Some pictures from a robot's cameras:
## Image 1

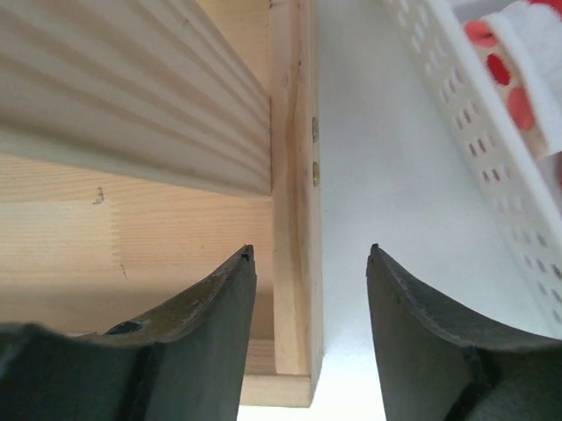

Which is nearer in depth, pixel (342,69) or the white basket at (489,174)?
The white basket at (489,174)
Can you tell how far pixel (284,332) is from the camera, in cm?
Roughly 16.4 cm
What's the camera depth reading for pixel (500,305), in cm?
Roughly 19.2 cm
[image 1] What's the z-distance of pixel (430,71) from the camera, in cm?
Roughly 18.9 cm
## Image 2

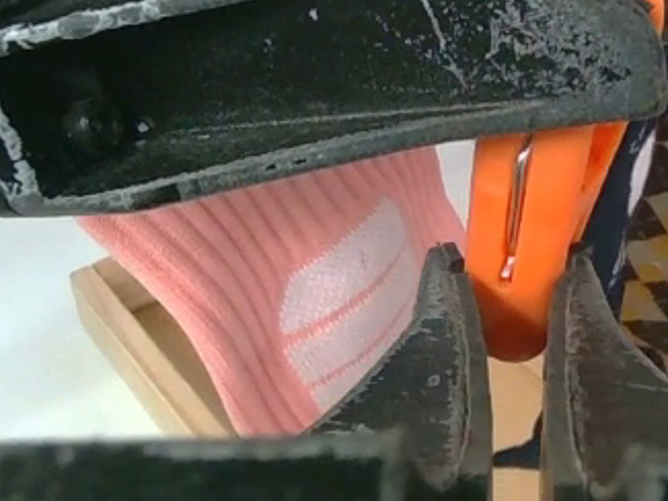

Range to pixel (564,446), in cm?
Roughly 7.3 cm
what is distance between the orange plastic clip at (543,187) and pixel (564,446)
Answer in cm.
Roughly 4.8 cm
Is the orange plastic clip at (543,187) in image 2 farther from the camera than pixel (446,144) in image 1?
No
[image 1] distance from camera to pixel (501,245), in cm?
Roughly 19.2 cm
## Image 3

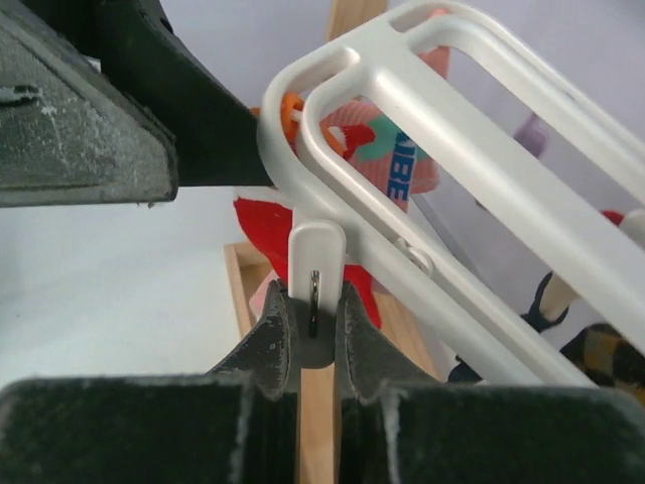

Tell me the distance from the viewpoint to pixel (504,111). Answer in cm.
Roughly 59.6 cm
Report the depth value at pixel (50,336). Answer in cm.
Roughly 58.4 cm
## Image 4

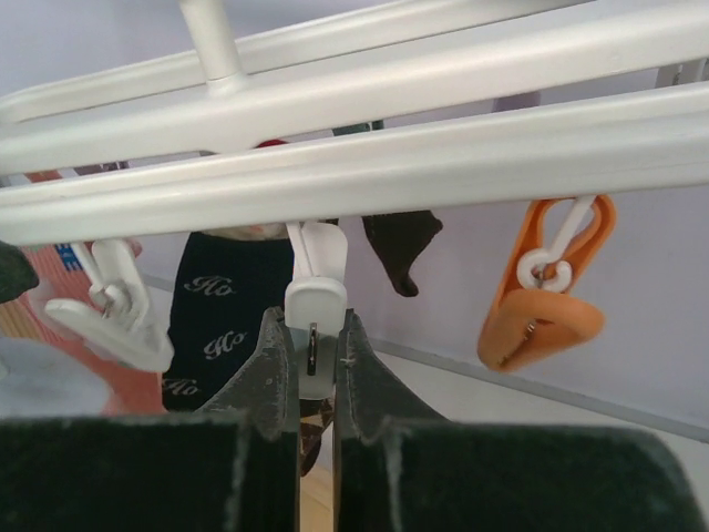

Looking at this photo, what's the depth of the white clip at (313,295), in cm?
Roughly 12.4 cm
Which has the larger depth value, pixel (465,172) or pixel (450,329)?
Pixel (450,329)
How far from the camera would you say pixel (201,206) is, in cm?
Roughly 12.6 cm
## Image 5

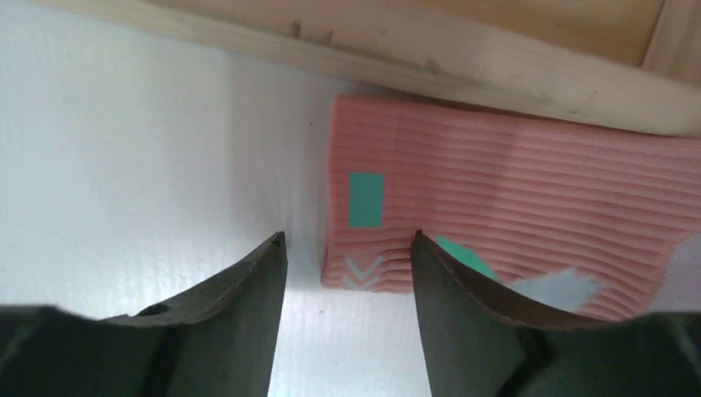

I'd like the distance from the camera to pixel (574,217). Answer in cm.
Roughly 13.2 cm
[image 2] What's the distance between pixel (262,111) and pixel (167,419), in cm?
Roughly 51.5 cm
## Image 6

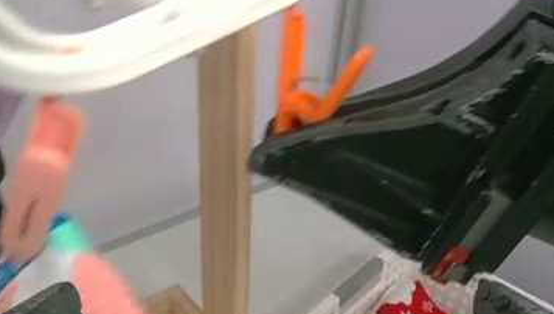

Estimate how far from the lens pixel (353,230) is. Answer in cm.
Roughly 86.8 cm
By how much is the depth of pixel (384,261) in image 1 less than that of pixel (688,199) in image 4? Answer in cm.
34.8 cm
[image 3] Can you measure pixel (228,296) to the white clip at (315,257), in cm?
Roughly 55.3 cm
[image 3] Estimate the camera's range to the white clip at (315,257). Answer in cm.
Roughly 11.8 cm
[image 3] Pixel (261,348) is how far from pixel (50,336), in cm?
Roughly 61.7 cm
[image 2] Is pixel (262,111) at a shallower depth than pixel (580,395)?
No
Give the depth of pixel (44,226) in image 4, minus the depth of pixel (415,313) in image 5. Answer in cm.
-3.6 cm
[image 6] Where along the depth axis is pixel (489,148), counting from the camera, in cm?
Roughly 23.5 cm
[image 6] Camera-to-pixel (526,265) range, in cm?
Roughly 80.4 cm
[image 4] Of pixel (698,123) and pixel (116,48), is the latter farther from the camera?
Yes
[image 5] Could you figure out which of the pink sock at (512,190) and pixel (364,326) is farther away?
Pixel (364,326)
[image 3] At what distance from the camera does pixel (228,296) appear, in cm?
Roughly 64.8 cm
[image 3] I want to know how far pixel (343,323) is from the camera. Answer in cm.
Roughly 10.7 cm
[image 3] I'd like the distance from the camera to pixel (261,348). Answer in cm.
Roughly 9.0 cm
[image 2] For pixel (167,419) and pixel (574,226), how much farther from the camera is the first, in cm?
Roughly 49.5 cm
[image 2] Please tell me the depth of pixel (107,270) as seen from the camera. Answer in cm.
Roughly 66.4 cm
